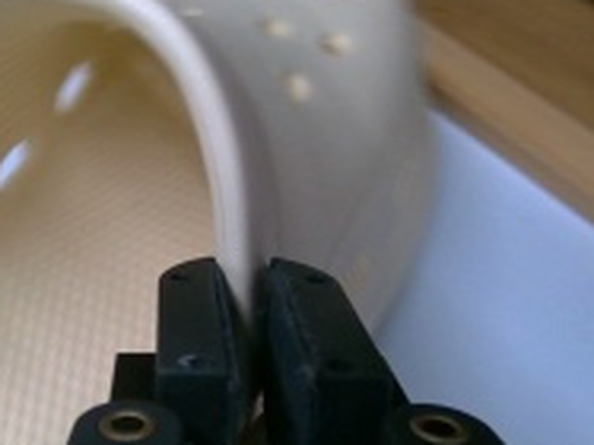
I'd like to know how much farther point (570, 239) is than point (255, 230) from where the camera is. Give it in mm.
99
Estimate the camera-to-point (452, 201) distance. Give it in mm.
215
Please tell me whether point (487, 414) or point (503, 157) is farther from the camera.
point (503, 157)
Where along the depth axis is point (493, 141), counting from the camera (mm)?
227
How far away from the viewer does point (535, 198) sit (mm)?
217
